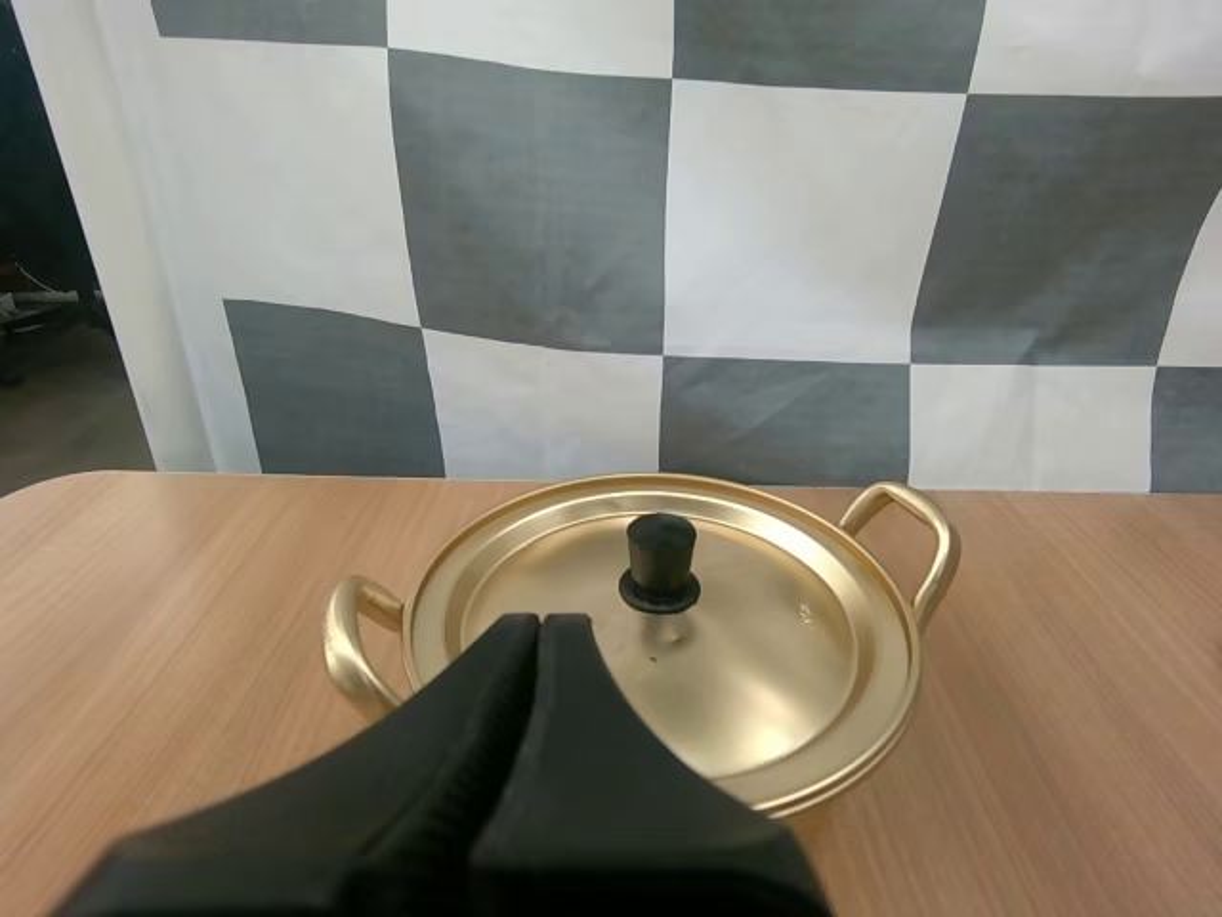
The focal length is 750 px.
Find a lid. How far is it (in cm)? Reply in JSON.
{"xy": [770, 660], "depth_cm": 23.2}
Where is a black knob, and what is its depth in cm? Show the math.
Pixel: (659, 583)
Opposite edges: (659, 514), (659, 614)
Size in the image = 614 − 514 = 100 px
True size ≈ 3.3 cm
Distance from the camera = focal length × true size ÷ size in the image = 750 × 3.3 ÷ 100 = 24.8 cm
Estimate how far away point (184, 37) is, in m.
0.419
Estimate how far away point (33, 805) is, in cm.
26.1
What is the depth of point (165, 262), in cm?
49.1
